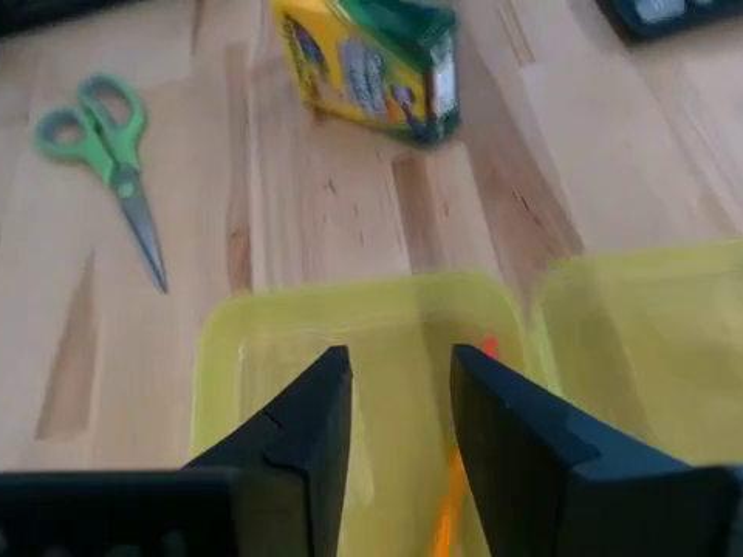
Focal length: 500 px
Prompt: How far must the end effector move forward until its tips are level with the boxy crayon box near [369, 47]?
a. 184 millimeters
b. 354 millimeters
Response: a

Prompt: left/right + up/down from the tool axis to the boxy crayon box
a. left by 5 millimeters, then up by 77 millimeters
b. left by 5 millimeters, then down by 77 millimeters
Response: a

